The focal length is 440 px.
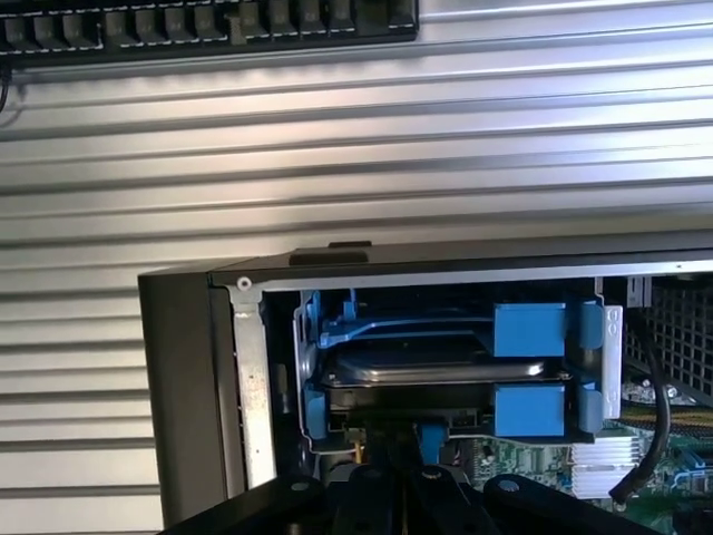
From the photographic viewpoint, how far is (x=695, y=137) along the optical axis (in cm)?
30.8

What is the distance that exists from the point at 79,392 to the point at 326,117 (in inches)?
11.48

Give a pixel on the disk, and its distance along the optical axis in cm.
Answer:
(430,363), 17.8 cm

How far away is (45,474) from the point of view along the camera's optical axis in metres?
0.356

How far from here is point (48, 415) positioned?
35.1 centimetres

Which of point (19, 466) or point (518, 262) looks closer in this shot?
point (518, 262)

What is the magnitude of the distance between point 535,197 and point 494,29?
0.400 ft

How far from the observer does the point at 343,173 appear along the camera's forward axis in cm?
32.2

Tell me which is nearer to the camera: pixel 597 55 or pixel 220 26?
pixel 220 26

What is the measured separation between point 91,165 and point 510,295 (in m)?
0.317

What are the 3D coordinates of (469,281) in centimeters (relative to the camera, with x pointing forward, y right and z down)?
(15.1, 3.9, 0.3)

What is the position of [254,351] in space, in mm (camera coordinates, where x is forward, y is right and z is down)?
(158, -36, 28)

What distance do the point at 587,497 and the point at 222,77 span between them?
39.6cm

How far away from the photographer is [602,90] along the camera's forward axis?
30.8 centimetres

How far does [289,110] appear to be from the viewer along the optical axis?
31.8 centimetres

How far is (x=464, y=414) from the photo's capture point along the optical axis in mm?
174

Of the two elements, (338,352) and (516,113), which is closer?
(338,352)

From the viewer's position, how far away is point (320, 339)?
0.186 m
